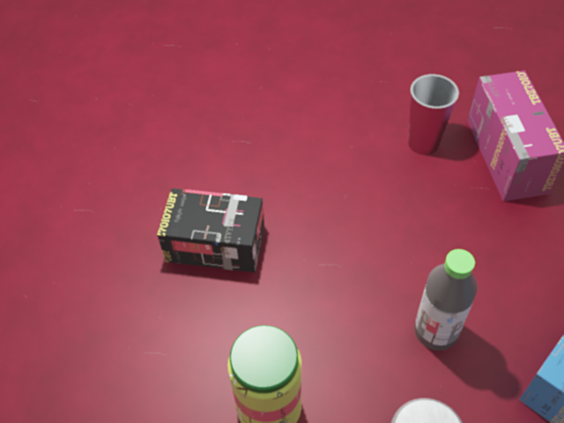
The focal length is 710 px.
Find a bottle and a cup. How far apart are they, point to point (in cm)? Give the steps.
Bottle: pixel (446, 301), depth ≈ 79.4 cm
Cup: pixel (429, 117), depth ≈ 99.9 cm
Difference across the image ≈ 23.6 cm
Depth difference = 99.9 − 79.4 = 20.5 cm
Distance = √(difference across the image² + depth difference²) = √(23.6² + 20.5²) = 31.3 cm
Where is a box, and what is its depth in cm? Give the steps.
Location: (515, 136)
Opposite edges: (490, 76), (543, 194)
Span in pixels = √((543 − 490)² + (194 − 76)²) = 129 px
Real span ≈ 18.9 cm
Distance from the camera = focal length × real span / span in pixels = 710 × 18.9 / 129 = 104.0 cm
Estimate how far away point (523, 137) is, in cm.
96.7
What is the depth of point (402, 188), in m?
1.04
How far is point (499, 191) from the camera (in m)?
1.03
